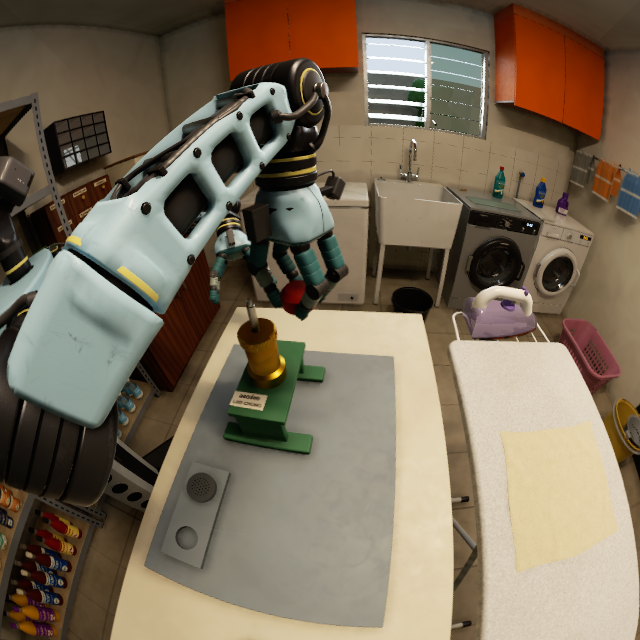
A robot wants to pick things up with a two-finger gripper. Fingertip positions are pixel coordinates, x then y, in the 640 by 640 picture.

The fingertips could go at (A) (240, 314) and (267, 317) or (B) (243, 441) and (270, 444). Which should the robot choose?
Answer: A

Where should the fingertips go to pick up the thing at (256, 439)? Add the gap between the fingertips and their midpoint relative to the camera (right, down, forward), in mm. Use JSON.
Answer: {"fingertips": [[242, 321], [264, 315]], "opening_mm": 33, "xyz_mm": [-95, -2, 390]}

